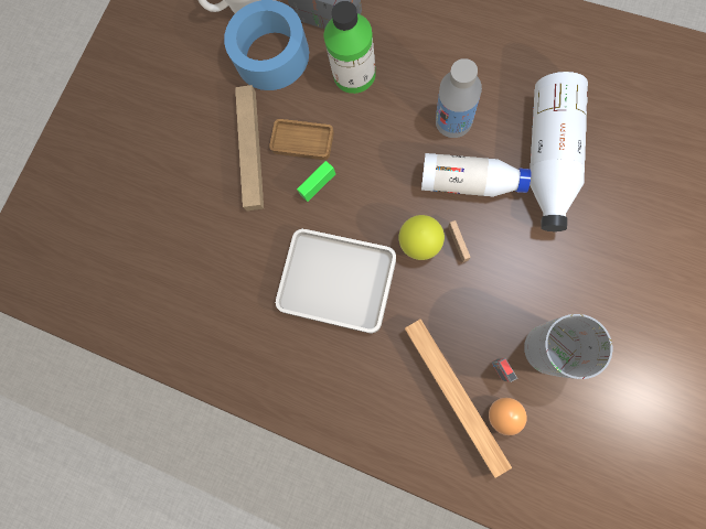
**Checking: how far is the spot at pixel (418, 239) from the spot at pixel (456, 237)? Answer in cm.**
around 6cm

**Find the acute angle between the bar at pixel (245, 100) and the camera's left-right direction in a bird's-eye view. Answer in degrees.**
around 84°

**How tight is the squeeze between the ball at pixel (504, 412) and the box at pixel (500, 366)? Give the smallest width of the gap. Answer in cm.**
around 2cm

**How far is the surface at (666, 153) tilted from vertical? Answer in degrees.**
around 90°

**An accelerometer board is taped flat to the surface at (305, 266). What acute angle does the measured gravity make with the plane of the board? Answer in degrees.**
around 90°

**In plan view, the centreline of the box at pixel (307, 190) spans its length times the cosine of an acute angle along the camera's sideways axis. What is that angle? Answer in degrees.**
around 45°

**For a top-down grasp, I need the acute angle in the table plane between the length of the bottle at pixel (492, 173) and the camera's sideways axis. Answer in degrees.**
around 8°

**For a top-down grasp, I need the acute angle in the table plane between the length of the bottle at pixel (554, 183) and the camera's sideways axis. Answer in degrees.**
around 83°

